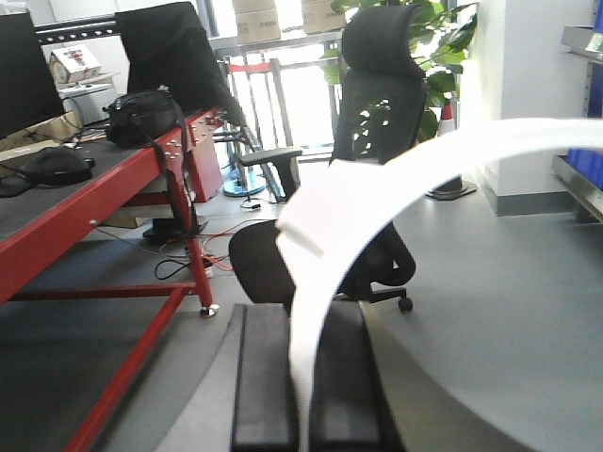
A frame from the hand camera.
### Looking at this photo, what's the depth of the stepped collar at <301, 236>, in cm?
The estimated depth of the stepped collar at <301, 236> from the camera is 9.9 centimetres.

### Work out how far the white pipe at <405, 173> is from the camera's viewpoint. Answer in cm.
The white pipe at <405, 173> is at a depth of 9.3 centimetres.

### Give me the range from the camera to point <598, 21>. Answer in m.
Point <598, 21> sits 1.552 metres from the camera.

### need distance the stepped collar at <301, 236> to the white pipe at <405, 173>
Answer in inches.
The segment joining the stepped collar at <301, 236> and the white pipe at <405, 173> has a length of 1.0 inches.

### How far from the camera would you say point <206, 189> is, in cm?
The camera sees point <206, 189> at a depth of 200.2 centimetres.

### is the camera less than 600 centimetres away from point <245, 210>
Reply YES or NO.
YES

